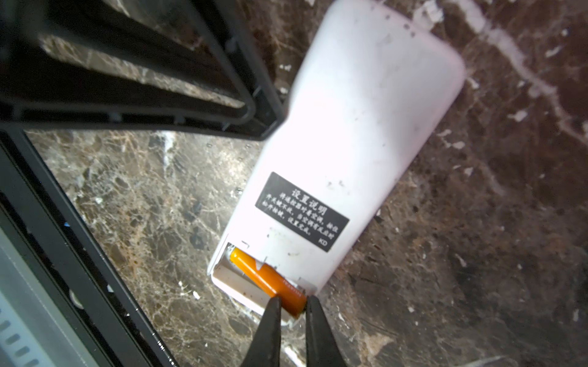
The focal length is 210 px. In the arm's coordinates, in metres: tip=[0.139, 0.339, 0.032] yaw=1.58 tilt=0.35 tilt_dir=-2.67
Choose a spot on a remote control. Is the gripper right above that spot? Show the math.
Remote control: pixel (350, 127)
Going straight down, the gripper lands at: (289, 308)
Offset right in the image ≈ 0.024 m
Offset up in the image ≈ 0.075 m
Image right, in the arm's axes = (cos(yaw), sin(yaw)) = (cos(1.58), sin(1.58)) = (-0.009, 1.000)
Image up, in the arm's axes = (-sin(yaw), cos(yaw)) = (-1.000, -0.009)
Move = offset right · image right + offset up · image up = 0.024 · (-0.009, 1.000) + 0.075 · (-1.000, -0.009) = (-0.075, 0.023) m
Target = tip + move = (0.139, 0.339) + (-0.075, 0.023) = (0.064, 0.362) m
Distance to move = √((-0.075)² + 0.023²) = 0.078 m
Lined up (within 0.02 m)? 0.078 ≥ 0.02, so no
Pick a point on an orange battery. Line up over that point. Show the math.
Orange battery: pixel (264, 276)
Going straight down, the gripper lands at: (289, 308)
Offset right in the image ≈ -0.012 m
Offset up in the image ≈ 0.014 m
Image right, in the arm's axes = (cos(yaw), sin(yaw)) = (cos(1.58), sin(1.58)) = (-0.009, 1.000)
Image up, in the arm's axes = (-sin(yaw), cos(yaw)) = (-1.000, -0.009)
Move = offset right · image right + offset up · image up = -0.012 · (-0.009, 1.000) + 0.014 · (-1.000, -0.009) = (-0.014, -0.012) m
Target = tip + move = (0.139, 0.339) + (-0.014, -0.012) = (0.125, 0.327) m
Distance to move = √((-0.014)² + (-0.012)²) = 0.018 m
Lined up to begin with (within 0.02 m)? 0.018 < 0.02, so yes
